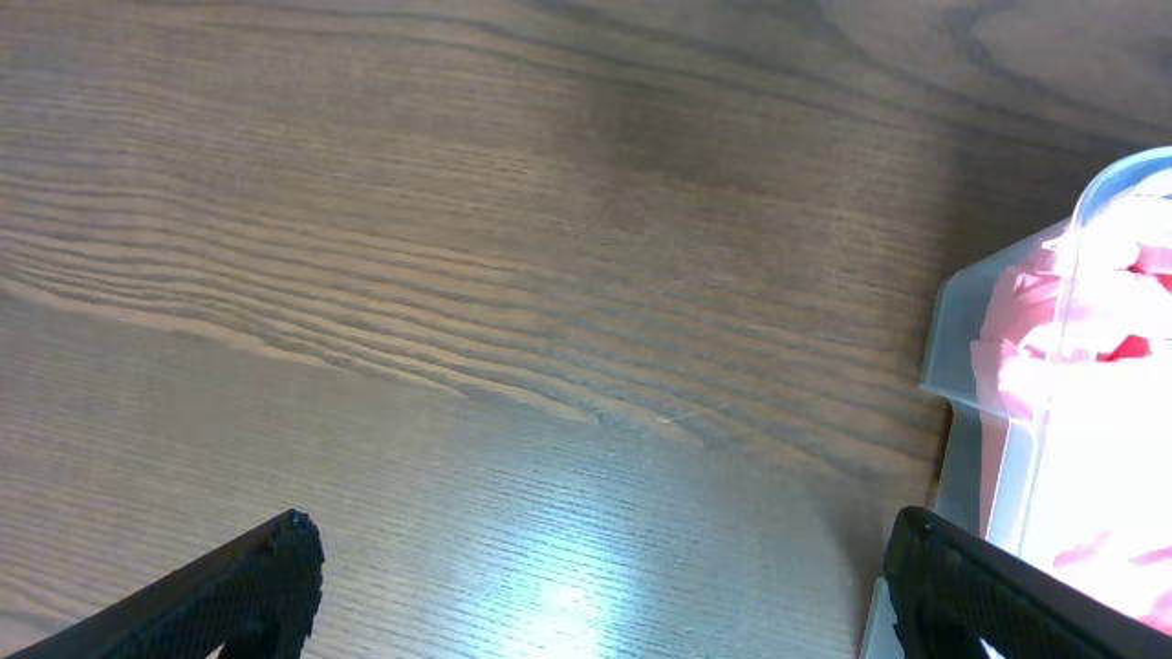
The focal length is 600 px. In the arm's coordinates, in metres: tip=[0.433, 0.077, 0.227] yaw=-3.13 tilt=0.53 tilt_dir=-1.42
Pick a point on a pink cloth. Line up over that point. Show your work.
Pink cloth: at (1096, 385)
Going straight down, the gripper lands at: (620, 419)
Gap right in the picture ≈ 0.177 m
Gap up in the picture ≈ 0.024 m
Picture right, in the arm's axes = (cos(yaw), sin(yaw)) = (cos(-3.13), sin(-3.13)) = (-1.000, -0.012)
Picture up, in the arm's axes = (-sin(yaw), cos(yaw)) = (0.012, -1.000)
Move = gap right × picture right + gap up × picture up = 0.177 × (-1.000, -0.012) + 0.024 × (0.012, -1.000) = (-0.177, -0.026) m
Goal = tip + move = (0.433, 0.077) + (-0.177, -0.026) = (0.256, 0.051) m
Length of the move = √((-0.177)² + (-0.026)²) = 0.179 m
Lined up before the move (within 0.02 m)? 0.179 ≥ 0.02, so no
